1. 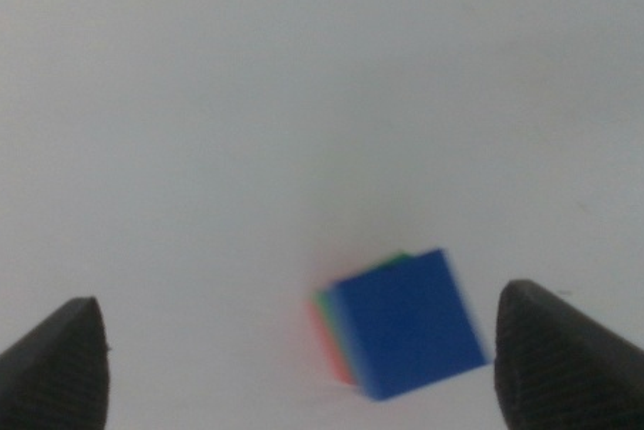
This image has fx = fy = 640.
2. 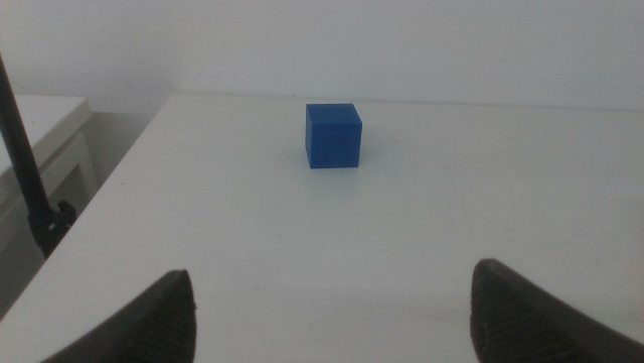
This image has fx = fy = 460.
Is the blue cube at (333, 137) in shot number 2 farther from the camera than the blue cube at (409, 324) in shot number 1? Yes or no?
Yes.
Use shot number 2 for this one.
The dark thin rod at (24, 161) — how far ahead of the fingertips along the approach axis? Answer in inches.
12.3 inches.
